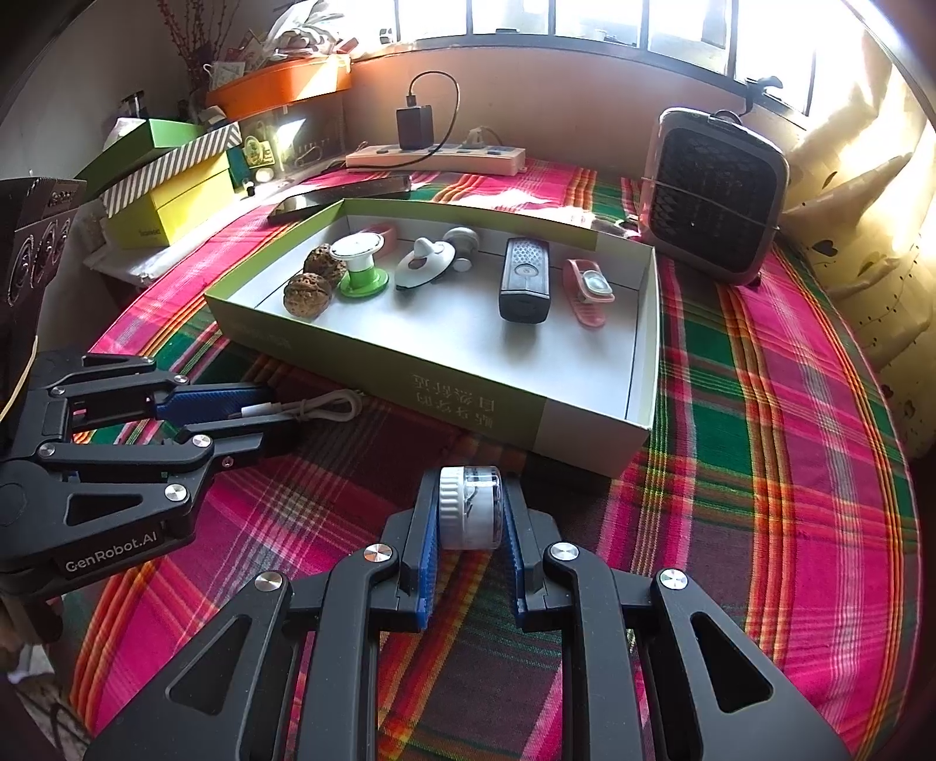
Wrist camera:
Of the power strip at (x=434, y=159) and the small heater at (x=712, y=192), which lies nearer to the camera?

The small heater is the nearer one.

how wide would u say the small round jar at (x=470, y=506) is
No need to be exact.

Around 19 millimeters across.

what is distance of the black charger at (x=414, y=126) to the camera
No need to be exact.

I'd say 385 millimeters.

